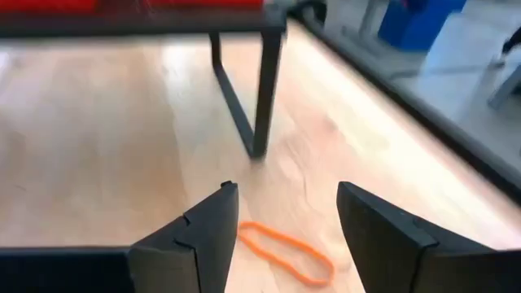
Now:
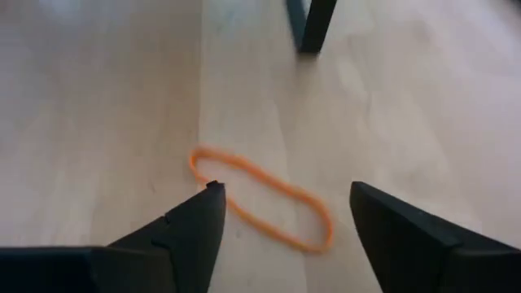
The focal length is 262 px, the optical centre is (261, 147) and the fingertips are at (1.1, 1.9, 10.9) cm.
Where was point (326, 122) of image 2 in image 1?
[281, 206]
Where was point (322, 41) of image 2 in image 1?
[266, 146]
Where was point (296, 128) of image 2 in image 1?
[261, 214]
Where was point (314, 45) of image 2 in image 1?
[260, 149]
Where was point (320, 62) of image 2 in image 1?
[267, 162]
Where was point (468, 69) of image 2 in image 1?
[364, 148]
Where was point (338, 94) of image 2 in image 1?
[284, 184]
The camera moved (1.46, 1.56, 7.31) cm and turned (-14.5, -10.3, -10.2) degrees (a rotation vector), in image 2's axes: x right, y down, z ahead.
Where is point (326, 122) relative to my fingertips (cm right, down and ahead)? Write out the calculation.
In image 1: (281, 206)
Lens distortion: small
Without the rotation = (281, 206) rotated by (14.5, 10.3, 10.2) degrees = (323, 146)
Shift in y = 146 - 122 = 24 px
Pixels from centre = 146 - 147 = -1 px
Depth = (focal length * move down - pixels from centre * move ahead) / shift = (262 * 1.56 - (-1) * 7.31) / 24 = (408.72 - (-7.31)) / 24 = 416.03 / 24 = 17.3 cm
Right of the camera = (x - centre x) * depth / focal length = (326 - 261) * 17.3 / 262 = 4.3 cm
Down from the camera = (y - centre y) * depth / focal length = (122 - 147) * 17.3 / 262 = -1.7 cm
Offset = (right, down, depth) - fingertips = (4.3, -1.7, 17.3) - (1.1, 1.9, 10.9) = (3.2, -3.6, 6.4) cm
Is that point where the fingertips would close? no
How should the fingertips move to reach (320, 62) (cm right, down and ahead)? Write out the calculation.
In image 1: (267, 162)
Lens distortion: small
Without the rotation = (267, 162) rotated by (14.5, 10.3, 10.2) degrees = (319, 100)
Shift in y = 100 - 62 = 38 px
Pixels from centre = 100 - 147 = -47 px
Depth = (focal length * move down - pixels from centre * move ahead) / shift = (262 * 1.56 - (-47) * 7.31) / 38 = (408.72 - (-343.57)) / 38 = 752.29 / 38 = 19.8 cm
Right of the camera = (x - centre x) * depth / focal length = (320 - 261) * 19.8 / 262 = 4.5 cm
Down from the camera = (y - centre y) * depth / focal length = (62 - 147) * 19.8 / 262 = -6.4 cm
Offset = (right, down, depth) - fingertips = (4.5, -6.4, 19.8) - (1.1, 1.9, 10.9) = (3.4, -8.3, 8.9) cm
Is that point where the fingertips would close? no
